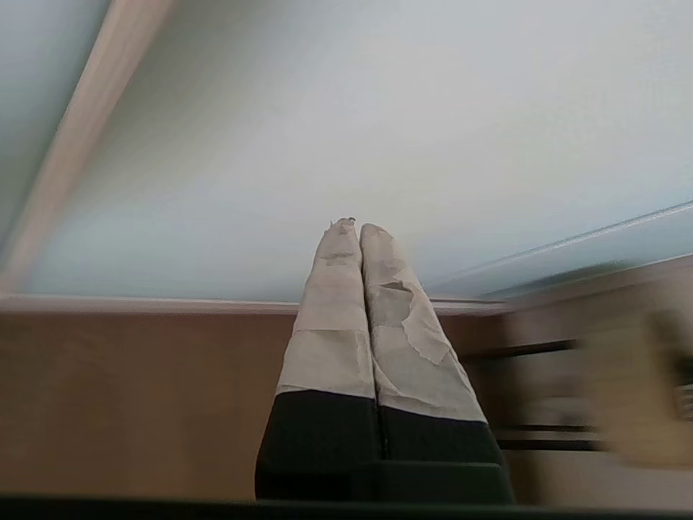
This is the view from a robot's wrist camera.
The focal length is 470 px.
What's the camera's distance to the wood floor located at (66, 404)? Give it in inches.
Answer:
Looks like 33.1 in.
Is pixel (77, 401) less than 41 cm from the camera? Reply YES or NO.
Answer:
NO.
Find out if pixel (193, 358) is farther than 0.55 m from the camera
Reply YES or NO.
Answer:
YES.
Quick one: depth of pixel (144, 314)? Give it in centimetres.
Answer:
About 99.5 cm from the camera.
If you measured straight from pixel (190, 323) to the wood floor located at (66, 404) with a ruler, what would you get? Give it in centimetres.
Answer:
Approximately 30.4 cm.
